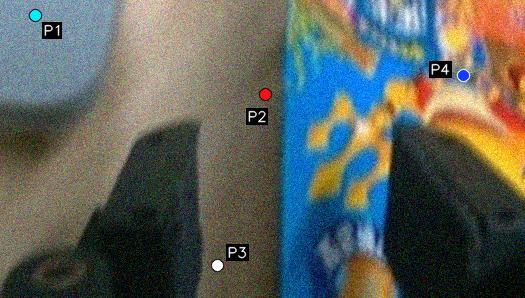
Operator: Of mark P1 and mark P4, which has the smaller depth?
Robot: Mark P1
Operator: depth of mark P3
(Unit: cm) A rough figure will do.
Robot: 14 cm
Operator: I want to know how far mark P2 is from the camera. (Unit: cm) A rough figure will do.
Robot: 16 cm
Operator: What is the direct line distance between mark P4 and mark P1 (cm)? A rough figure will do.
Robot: 10 cm
